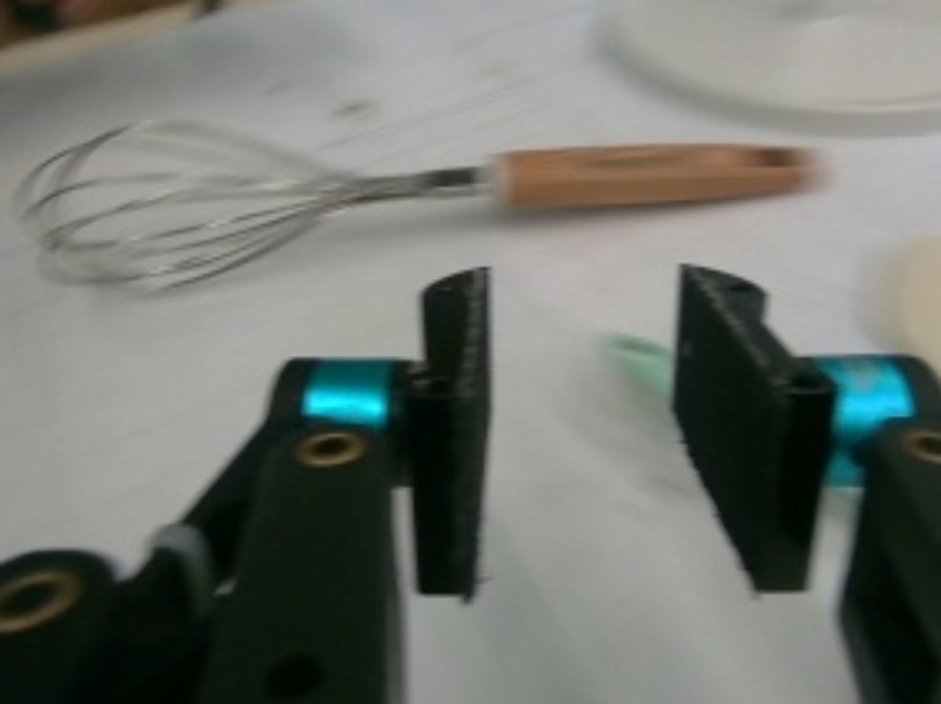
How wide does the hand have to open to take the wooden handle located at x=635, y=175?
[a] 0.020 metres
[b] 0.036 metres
[a]
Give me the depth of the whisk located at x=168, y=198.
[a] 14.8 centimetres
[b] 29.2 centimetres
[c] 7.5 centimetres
[b]
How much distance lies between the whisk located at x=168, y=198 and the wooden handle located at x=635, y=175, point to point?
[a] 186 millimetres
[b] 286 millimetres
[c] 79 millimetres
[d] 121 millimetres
[a]
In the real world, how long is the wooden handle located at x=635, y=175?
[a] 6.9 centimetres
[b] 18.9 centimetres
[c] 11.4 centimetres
[c]
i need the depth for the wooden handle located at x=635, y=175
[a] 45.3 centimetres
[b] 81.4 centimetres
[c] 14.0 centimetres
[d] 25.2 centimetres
[d]
